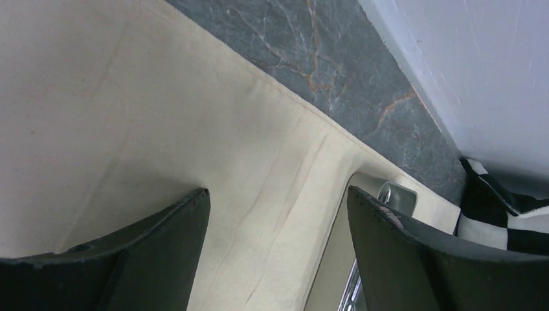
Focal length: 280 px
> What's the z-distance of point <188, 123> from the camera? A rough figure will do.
0.14m
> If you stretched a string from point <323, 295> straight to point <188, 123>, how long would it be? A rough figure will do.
0.18m
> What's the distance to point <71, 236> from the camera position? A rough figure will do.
0.11m
